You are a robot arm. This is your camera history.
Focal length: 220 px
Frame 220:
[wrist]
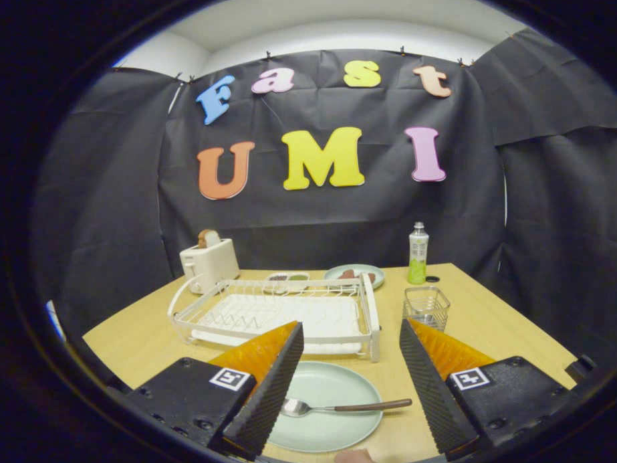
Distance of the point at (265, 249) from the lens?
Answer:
926 millimetres
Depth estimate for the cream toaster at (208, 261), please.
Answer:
593 millimetres
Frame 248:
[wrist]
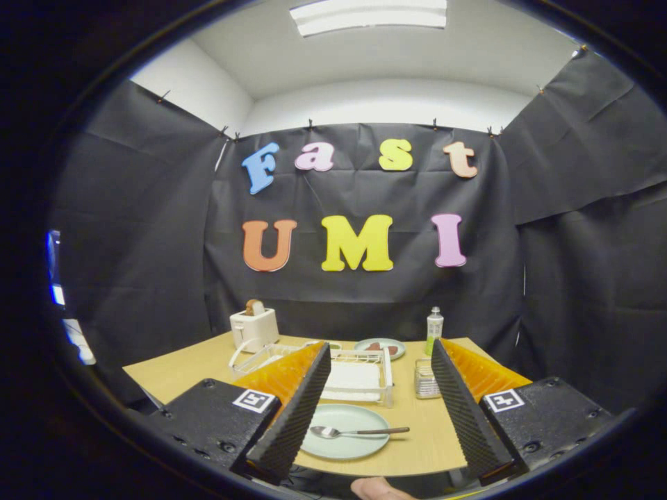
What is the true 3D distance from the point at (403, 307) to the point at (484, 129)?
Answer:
1441 millimetres
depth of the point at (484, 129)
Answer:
1043 millimetres
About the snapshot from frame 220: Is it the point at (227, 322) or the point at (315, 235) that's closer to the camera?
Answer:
The point at (227, 322)
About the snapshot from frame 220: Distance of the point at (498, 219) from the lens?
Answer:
703 millimetres
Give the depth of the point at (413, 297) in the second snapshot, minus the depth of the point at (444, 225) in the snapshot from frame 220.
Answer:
165 millimetres
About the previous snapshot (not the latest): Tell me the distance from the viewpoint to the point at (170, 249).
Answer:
991 millimetres
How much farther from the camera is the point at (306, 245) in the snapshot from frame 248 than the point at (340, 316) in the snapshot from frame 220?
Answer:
657 millimetres
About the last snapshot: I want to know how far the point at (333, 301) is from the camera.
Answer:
1024 millimetres
